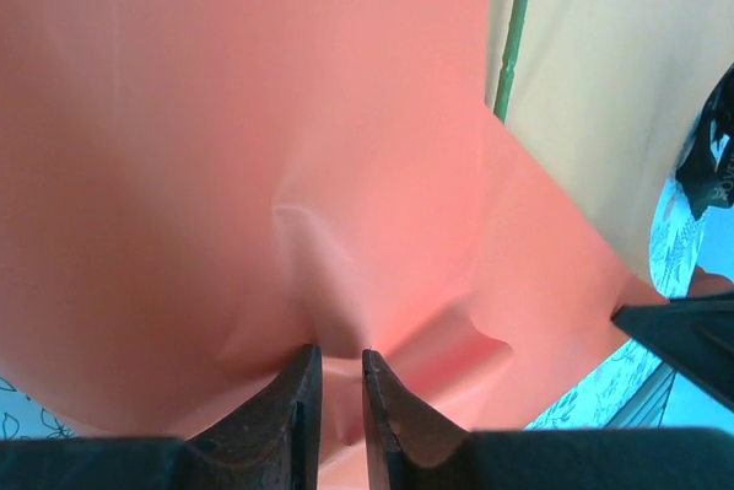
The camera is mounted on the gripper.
Should a stitched panorama frame go on the right or left edge to reveal more space on the side of the gripper opposite the stem at pixel <511, 55>?

left

Pushing it toward the image centre, which direction does the paper at pixel <194, 184> go: right or left?

right

